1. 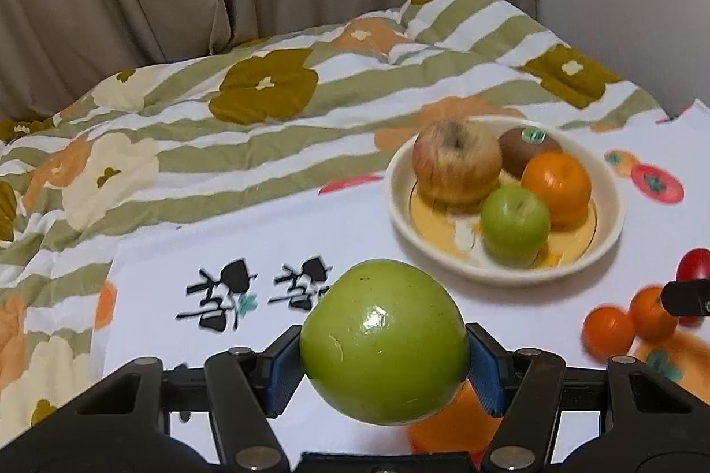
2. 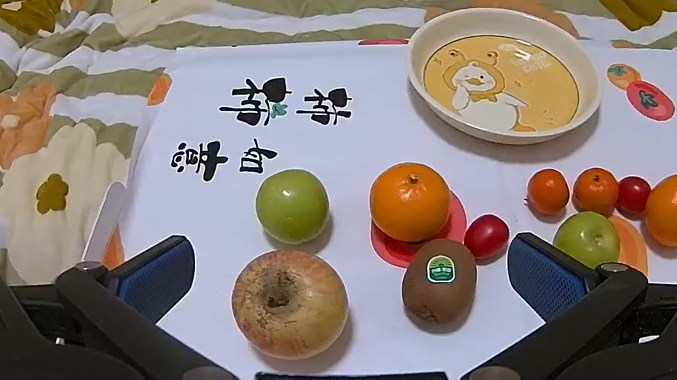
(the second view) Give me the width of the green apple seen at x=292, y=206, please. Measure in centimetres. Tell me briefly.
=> Close to 5.3 centimeters.
